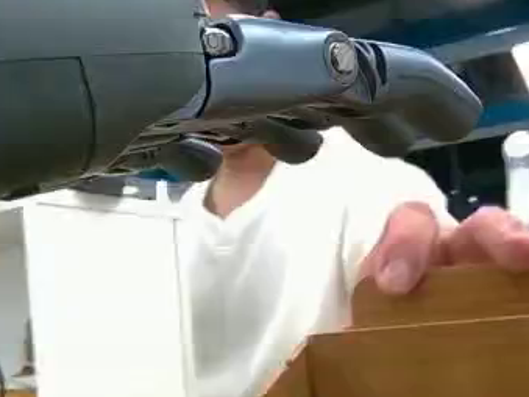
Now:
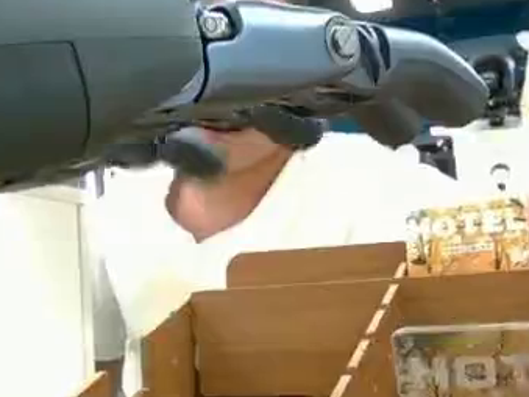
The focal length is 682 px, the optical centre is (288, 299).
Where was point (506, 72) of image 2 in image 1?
out of view
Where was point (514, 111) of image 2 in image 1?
out of view
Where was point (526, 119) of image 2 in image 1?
out of view
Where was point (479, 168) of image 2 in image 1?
out of view
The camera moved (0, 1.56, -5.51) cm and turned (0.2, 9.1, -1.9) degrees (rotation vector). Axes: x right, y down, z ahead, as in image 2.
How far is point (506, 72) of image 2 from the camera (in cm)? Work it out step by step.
Same point in image 1: out of view, so can't triangulate
Depth ~ 220.1 cm
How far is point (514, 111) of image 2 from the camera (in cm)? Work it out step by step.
Same point in image 1: out of view, so can't triangulate
Depth ~ 212.9 cm
